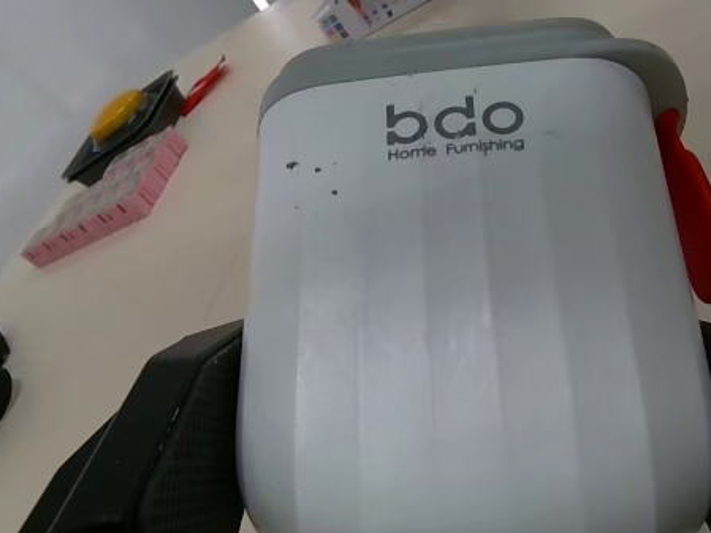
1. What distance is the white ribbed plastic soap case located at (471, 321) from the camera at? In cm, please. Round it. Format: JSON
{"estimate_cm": 7}
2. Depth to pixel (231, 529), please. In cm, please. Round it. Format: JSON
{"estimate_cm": 8}
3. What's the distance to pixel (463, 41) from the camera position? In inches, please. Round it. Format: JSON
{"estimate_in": 4}
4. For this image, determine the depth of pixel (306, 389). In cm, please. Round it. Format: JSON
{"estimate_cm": 7}
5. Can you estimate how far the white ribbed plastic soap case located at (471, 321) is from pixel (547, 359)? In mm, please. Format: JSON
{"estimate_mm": 10}
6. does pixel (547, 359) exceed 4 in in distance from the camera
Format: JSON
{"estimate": false}
